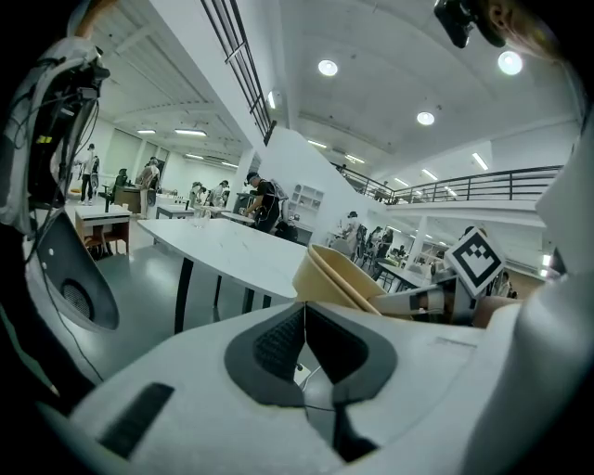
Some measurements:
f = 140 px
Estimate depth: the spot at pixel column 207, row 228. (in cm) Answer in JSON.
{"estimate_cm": 65.2}

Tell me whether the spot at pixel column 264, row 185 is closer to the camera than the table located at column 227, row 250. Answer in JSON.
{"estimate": false}

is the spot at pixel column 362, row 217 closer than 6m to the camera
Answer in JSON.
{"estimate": true}

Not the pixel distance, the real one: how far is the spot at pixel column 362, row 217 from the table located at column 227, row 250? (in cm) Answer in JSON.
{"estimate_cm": 487.6}

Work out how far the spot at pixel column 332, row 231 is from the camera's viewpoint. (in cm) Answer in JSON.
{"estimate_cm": 458.5}

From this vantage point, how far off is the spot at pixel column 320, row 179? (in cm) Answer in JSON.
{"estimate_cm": 438.9}

